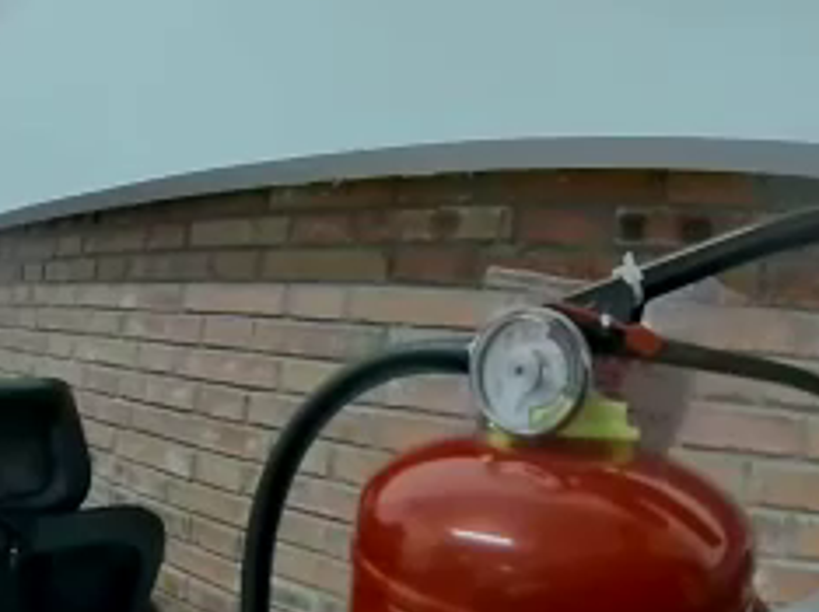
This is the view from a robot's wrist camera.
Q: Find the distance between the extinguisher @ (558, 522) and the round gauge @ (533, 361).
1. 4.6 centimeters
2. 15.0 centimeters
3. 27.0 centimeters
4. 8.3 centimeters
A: 1
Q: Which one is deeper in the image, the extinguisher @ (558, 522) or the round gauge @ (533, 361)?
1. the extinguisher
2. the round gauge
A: 2
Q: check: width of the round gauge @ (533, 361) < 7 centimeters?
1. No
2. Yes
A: 2
